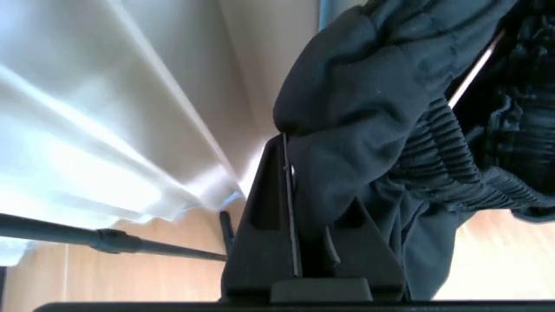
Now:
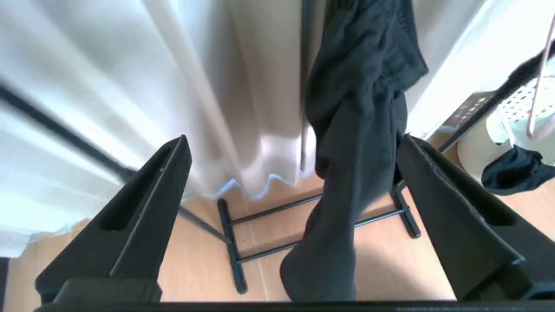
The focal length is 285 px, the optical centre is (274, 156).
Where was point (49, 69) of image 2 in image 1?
[16, 98]
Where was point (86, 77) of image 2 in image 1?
[61, 105]
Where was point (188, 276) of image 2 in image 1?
[187, 292]
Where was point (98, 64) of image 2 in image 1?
[73, 92]
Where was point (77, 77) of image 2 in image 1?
[51, 105]
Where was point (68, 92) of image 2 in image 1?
[42, 119]
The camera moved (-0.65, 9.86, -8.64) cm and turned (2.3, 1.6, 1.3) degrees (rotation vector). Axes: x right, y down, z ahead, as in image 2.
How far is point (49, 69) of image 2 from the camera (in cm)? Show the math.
Match in image 1: (16, 98)
Lens distortion: small
Without the rotation = (16, 98) rotated by (-2.3, -1.6, -1.3) degrees = (2, 115)
Parallax in x = 2 - 49 = -47 px
Pixels from centre = 2 - 274 = -272 px
Depth = (focal length * move right - pixels from centre * move ahead) / parallax = (285 * (-0.65) - (-272) * (-8.64)) / (-47) = (-185.25 - 2350.08) / (-47) = -2535.33 / (-47) = 53.9 cm
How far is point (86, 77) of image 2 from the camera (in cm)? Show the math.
Match in image 1: (61, 105)
Lens distortion: small
Without the rotation = (61, 105) rotated by (-2.3, -1.6, -1.3) degrees = (49, 121)
Parallax in y = 121 - 77 = 44 px
Pixels from centre = 121 - 156 = -35 px
Depth = (focal length * move down - pixels from centre * move ahead) / parallax = (285 * 9.86 - (-35) * (-8.64)) / 44 = (2810.1 - 302.4) / 44 = 2507.7 / 44 = 57.0 cm
